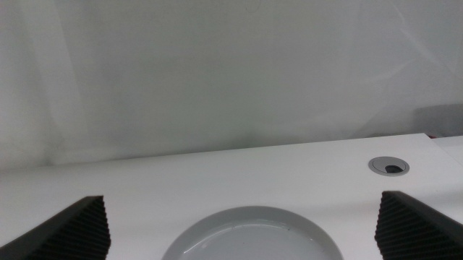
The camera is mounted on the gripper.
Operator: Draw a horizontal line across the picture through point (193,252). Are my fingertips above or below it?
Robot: above
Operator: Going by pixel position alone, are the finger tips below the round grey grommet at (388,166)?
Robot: yes
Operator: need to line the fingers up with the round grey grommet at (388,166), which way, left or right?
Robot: right
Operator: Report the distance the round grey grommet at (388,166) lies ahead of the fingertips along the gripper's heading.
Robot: 35.2 centimeters
